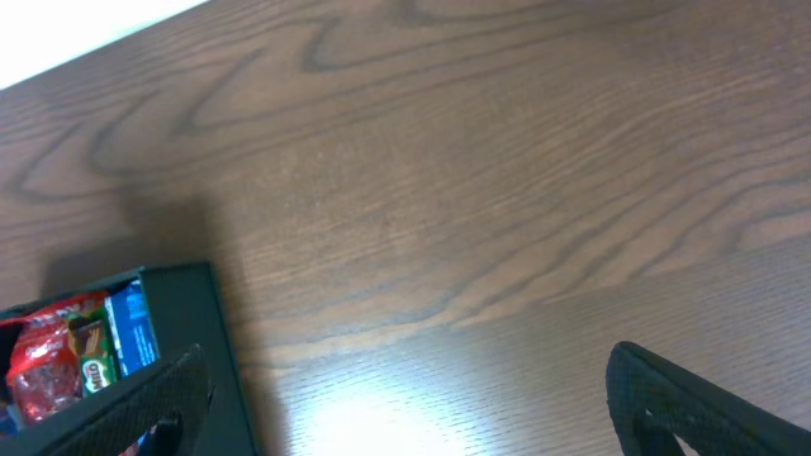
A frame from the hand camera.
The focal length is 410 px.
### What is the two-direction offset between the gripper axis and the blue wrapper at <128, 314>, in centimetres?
20.9 cm left and 11.9 cm down

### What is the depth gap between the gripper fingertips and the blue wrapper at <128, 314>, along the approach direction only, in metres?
0.181 m

